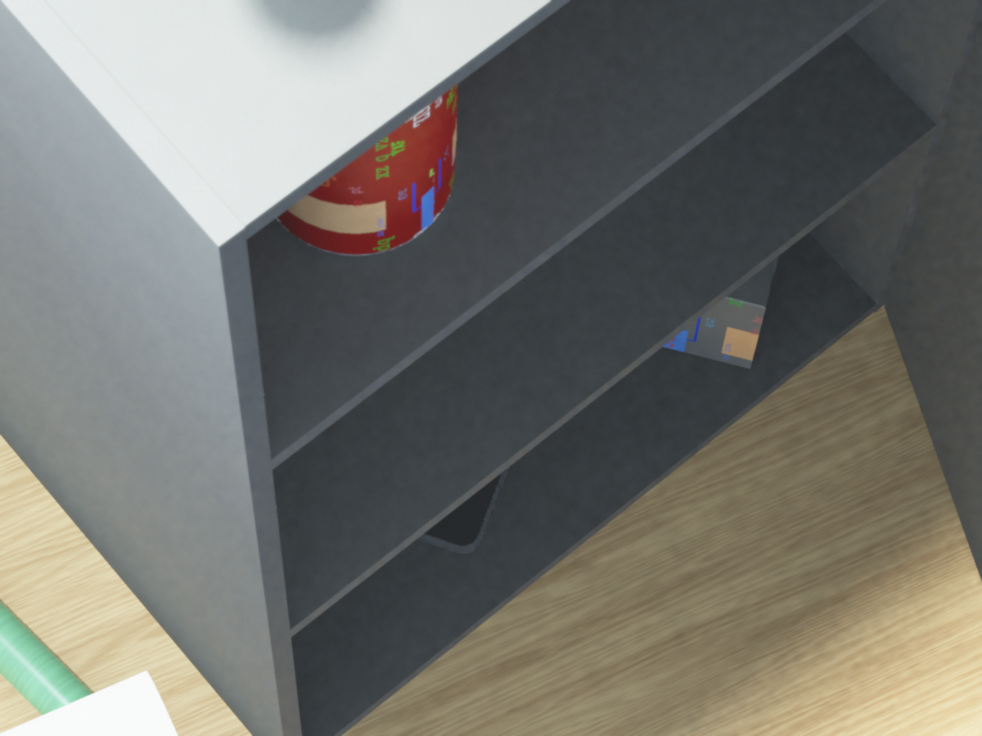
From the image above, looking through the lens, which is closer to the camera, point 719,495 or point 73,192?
point 73,192

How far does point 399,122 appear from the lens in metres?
1.024

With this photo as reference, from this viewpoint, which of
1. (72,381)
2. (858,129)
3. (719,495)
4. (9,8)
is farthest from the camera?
(719,495)

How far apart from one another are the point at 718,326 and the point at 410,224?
431 millimetres

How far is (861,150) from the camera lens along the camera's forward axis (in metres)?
1.470

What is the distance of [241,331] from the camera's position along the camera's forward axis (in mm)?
1067

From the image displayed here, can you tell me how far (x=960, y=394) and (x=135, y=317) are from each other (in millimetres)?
532

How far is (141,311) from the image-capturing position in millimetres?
1156

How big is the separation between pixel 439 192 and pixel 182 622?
1.308 feet

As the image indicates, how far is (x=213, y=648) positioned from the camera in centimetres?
150.9

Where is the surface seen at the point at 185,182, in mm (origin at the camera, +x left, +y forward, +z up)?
(94, 1005, 57)

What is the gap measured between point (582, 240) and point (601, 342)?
4.9 cm

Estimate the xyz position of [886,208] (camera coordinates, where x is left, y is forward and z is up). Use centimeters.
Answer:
(-19.0, 158.0, 7.7)

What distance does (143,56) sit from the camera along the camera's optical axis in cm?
102.2

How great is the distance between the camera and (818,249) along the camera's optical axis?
1.675 m

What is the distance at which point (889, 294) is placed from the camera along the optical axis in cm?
165.5

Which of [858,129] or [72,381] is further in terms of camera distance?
[858,129]

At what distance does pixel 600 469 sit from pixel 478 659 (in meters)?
0.113

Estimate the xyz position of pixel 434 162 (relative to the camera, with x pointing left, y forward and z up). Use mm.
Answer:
(20, 1175, 74)

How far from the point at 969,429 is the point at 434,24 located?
2.002 feet

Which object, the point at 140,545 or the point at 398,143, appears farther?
the point at 140,545

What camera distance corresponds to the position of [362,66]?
102.2 cm

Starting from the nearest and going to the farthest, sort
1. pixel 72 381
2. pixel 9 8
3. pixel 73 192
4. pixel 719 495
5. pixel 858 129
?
pixel 9 8
pixel 73 192
pixel 72 381
pixel 858 129
pixel 719 495
